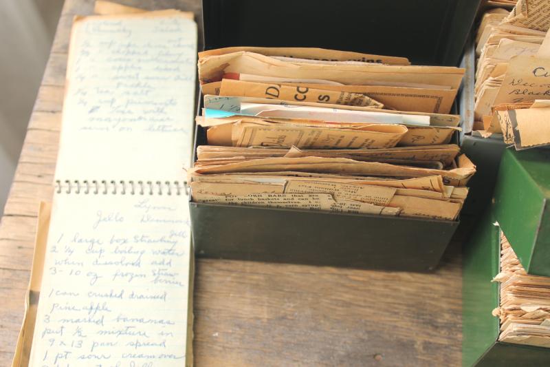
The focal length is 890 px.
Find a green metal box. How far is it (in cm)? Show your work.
Location: (317, 235)
Edges: (191, 223), (445, 248)
Size in pixels = √((445 - 191)² + (248 - 223)²) = 255 px
Real size ≈ 13.0 cm
Depth = focal length · real size / size in pixels = 890 · 13.0 / 255 = 45.4 cm
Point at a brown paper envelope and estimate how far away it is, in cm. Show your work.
Location: (324, 72)
Edges: (199, 64), (460, 76)
Size in pixels = √((460 - 199)² + (76 - 64)²) = 261 px
Real size ≈ 12.7 cm
Depth = focal length · real size / size in pixels = 890 · 12.7 / 261 = 43.3 cm
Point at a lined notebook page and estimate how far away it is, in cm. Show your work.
Location: (115, 283)
Edges: (91, 364), (139, 196)
Size in pixels = √((139 - 91)² + (364 - 196)²) = 175 px
Real size ≈ 9.1 cm
Depth = focal length · real size / size in pixels = 890 · 9.1 / 175 = 46.3 cm
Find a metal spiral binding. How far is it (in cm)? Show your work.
Location: (122, 186)
Edges: (56, 186), (188, 188)
Size in pixels = √((188 - 56)² + (188 - 186)²) = 132 px
Real size ≈ 7.2 cm
Depth = focal length · real size / size in pixels = 890 · 7.2 / 132 = 48.5 cm
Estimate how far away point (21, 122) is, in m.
0.614
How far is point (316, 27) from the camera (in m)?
0.479
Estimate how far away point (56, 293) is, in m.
0.461
